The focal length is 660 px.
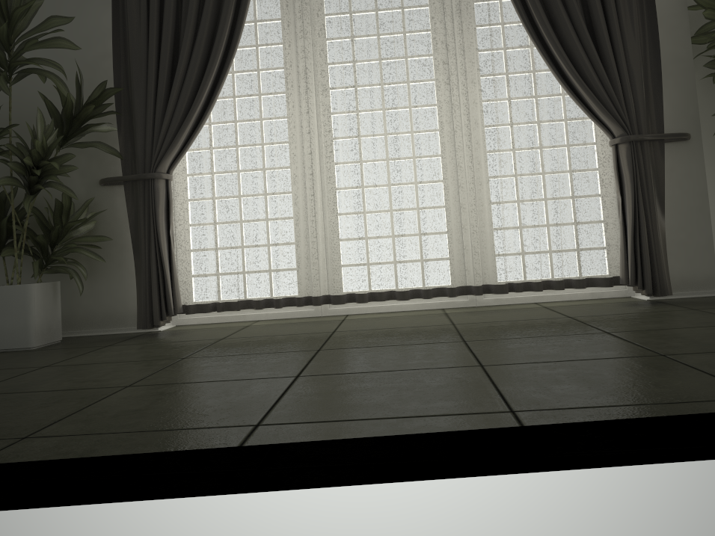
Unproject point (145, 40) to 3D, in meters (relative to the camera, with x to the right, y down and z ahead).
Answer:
(-1.29, -1.37, 3.88)

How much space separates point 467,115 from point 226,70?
147 cm

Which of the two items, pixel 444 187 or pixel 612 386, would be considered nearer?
pixel 612 386

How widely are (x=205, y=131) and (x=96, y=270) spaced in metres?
1.11

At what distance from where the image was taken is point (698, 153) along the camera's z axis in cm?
392

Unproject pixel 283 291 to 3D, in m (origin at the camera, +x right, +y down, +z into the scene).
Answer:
(-0.46, 0.14, 4.08)

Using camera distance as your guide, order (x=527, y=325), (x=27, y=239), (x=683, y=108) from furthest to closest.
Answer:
(x=27, y=239)
(x=683, y=108)
(x=527, y=325)

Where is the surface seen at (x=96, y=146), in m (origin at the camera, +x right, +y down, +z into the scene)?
(-1.55, -0.72, 3.86)

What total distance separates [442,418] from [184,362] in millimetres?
1494

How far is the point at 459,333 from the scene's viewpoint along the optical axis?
3079mm

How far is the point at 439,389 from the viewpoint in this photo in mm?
1915

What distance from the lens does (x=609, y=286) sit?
3.87 metres

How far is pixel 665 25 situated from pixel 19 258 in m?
4.25

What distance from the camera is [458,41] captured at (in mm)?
3910

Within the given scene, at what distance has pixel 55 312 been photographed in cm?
386

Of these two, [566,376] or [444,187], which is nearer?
[566,376]

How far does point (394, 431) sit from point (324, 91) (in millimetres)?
2875

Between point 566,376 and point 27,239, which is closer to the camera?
point 566,376

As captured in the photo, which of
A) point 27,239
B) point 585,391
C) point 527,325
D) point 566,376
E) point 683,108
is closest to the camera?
point 585,391

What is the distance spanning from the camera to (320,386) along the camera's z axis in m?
2.08

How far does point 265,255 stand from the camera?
4.10 m

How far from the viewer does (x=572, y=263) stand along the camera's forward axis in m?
3.92

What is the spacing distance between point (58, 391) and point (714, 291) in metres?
3.54
